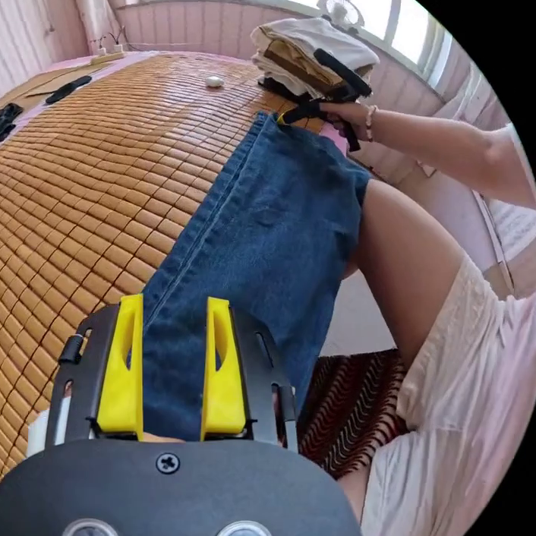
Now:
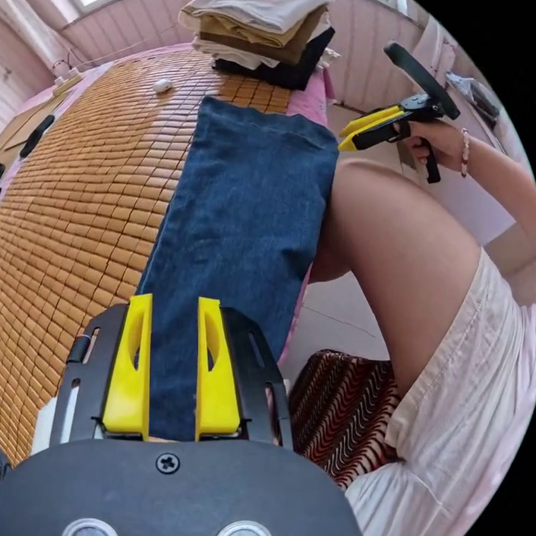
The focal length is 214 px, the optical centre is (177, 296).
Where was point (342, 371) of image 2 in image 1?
[333, 366]
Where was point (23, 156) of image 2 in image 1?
[48, 102]
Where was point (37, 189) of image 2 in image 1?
[65, 128]
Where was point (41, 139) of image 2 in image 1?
[74, 92]
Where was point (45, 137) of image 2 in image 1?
[80, 91]
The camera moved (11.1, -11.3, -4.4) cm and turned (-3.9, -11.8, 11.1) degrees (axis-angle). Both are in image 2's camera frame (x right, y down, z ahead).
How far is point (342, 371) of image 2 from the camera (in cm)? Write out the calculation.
Match in image 1: (333, 366)
Lens distortion: too large to triangulate
Depth by eye ≈ 39.5 cm
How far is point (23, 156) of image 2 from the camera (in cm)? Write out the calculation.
Match in image 1: (48, 102)
Lens distortion: too large to triangulate
Depth by eye ≈ 62.6 cm
